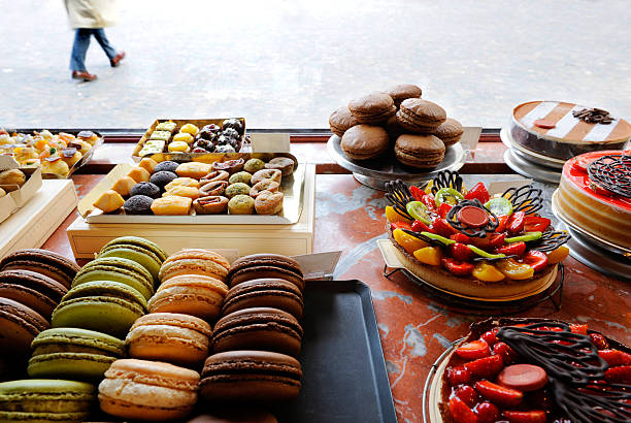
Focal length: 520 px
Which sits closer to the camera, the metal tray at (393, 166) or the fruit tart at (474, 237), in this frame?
The fruit tart is closest.
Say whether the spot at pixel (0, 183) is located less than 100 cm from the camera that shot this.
yes
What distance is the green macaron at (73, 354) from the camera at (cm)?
Estimated at 41.4 cm.
